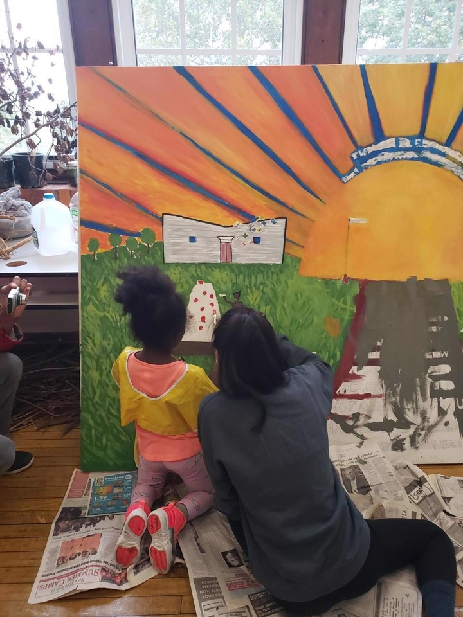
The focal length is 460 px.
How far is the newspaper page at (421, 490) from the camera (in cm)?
142.4
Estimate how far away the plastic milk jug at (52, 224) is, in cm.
175.3
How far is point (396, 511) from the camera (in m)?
1.331
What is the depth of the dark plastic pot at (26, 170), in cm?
207.2
